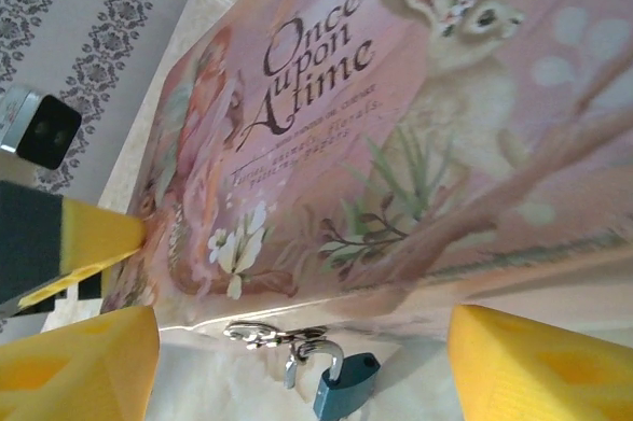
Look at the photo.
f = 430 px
[INFO] TCP centering move for the padlock near x=340, y=396: 1.4 cm to the right / 7.6 cm down
[INFO] axial distance tip to the padlock near x=340, y=396: 3.7 cm
